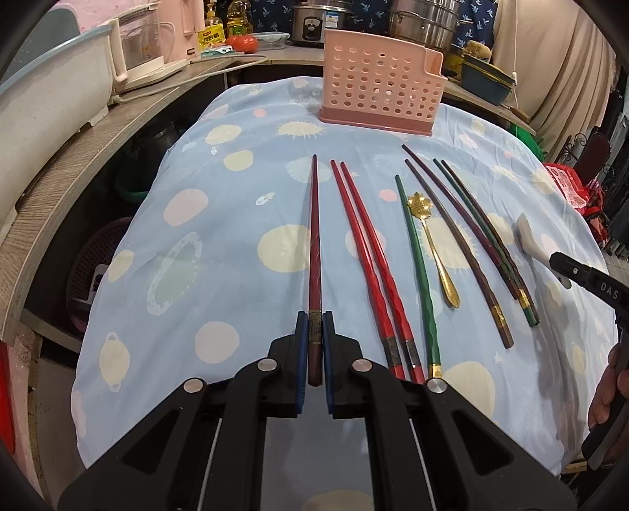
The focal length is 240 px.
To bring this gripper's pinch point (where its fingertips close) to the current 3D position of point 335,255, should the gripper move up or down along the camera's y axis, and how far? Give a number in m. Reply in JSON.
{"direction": "up", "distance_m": 0.035}

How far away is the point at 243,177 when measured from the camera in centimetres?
23.3

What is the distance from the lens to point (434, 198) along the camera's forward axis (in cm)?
23.2

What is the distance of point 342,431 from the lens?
4.44 inches

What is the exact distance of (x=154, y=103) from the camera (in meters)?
0.248

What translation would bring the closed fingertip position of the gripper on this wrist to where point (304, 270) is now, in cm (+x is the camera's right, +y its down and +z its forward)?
(-0.7, -2.3, 4.7)

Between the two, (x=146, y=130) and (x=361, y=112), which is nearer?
(x=361, y=112)

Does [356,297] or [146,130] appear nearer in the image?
[356,297]

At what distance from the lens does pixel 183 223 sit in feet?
0.637

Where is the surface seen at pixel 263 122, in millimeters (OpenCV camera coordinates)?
(-76, -193, 310)

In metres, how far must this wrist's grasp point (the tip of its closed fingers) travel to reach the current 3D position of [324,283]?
0.045

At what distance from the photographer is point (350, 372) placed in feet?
0.234

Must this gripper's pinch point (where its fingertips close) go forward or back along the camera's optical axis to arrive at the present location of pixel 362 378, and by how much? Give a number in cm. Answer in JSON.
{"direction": "back", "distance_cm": 6.2}

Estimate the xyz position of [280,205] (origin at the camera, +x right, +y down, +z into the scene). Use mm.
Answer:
(-31, -44, 213)

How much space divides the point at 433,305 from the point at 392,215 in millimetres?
93

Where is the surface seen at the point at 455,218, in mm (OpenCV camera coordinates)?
(147, -38, 222)

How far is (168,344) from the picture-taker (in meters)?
0.133

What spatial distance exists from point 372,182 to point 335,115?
0.151 m

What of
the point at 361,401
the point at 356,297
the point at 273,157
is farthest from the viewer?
the point at 273,157

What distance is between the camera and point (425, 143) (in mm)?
297

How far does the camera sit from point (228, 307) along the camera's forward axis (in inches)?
6.11

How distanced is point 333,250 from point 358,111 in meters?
0.241

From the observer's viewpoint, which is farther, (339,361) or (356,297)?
(356,297)

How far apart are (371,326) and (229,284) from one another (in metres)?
0.104

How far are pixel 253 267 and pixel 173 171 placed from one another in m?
0.178

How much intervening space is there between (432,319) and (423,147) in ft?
0.825

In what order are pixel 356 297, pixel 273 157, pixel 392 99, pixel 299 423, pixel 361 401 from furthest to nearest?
pixel 392 99 → pixel 273 157 → pixel 356 297 → pixel 299 423 → pixel 361 401
